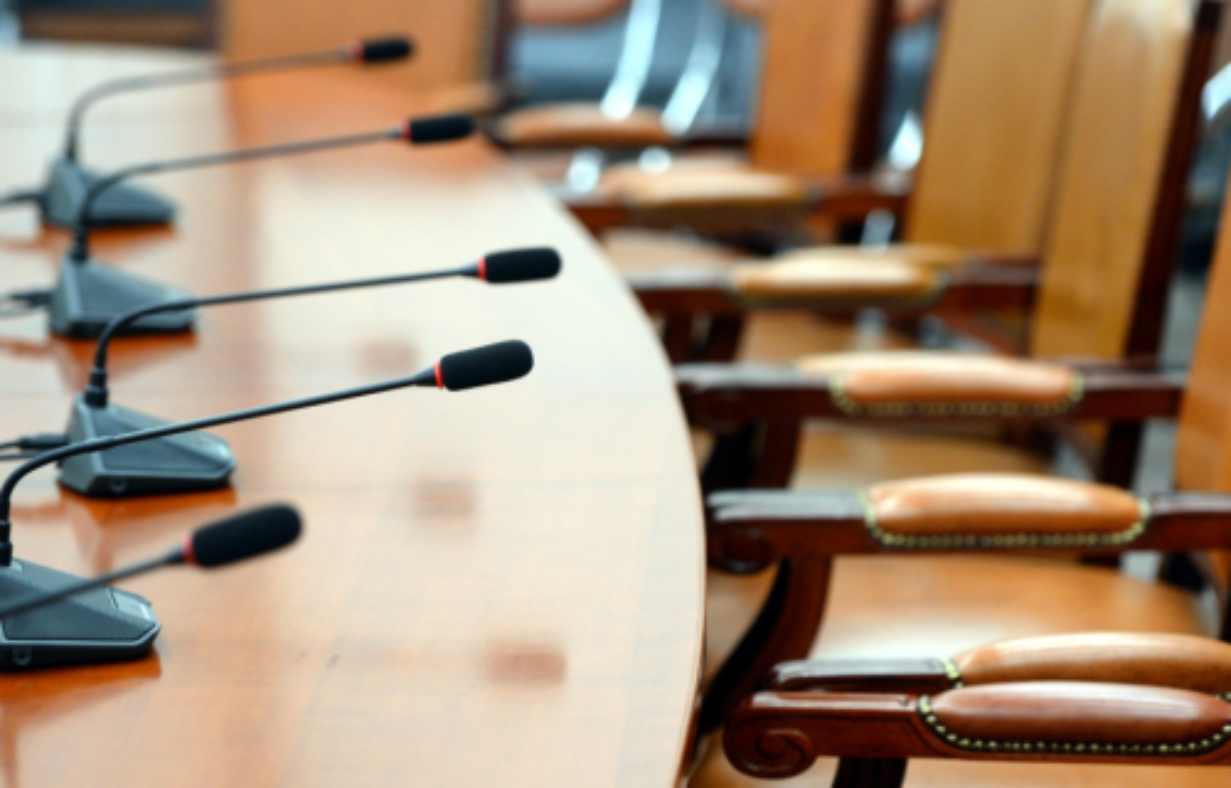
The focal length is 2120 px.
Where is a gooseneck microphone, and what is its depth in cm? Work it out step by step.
Pixel: (483, 272)
Opposite edges: (94, 350), (557, 252)
Span in pixels = sqrt((557 - 94)**2 + (350 - 252)**2) = 473 px
Real span ~ 36.7 cm
Depth = focal length * real span / span in pixels = 2120 * 36.7 / 473 = 164.5 cm
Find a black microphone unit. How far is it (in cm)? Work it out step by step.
Pixel: (200, 446)
Opposite edges: (62, 476), (550, 249)
Span in pixels = sqrt((550 - 62)**2 + (476 - 249)**2) = 538 px
Real span ~ 39.7 cm
Depth = focal length * real span / span in pixels = 2120 * 39.7 / 538 = 156.4 cm
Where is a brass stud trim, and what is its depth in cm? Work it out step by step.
Pixel: (1003, 540)
Opposite edges: (865, 525), (1136, 540)
Span in pixels = sqrt((1136 - 865)**2 + (540 - 525)**2) = 271 px
Real span ~ 22.0 cm
Depth = focal length * real span / span in pixels = 2120 * 22.0 / 271 = 172.1 cm
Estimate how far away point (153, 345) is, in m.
1.894
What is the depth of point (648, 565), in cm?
146.5
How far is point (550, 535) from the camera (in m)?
1.503
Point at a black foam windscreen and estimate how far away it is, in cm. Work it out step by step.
Pixel: (244, 535)
Opposite edges: (188, 557), (299, 518)
Span in pixels = sqrt((299 - 188)**2 + (557 - 518)**2) = 118 px
Real span ~ 6.6 cm
Depth = focal length * real span / span in pixels = 2120 * 6.6 / 118 = 118.6 cm
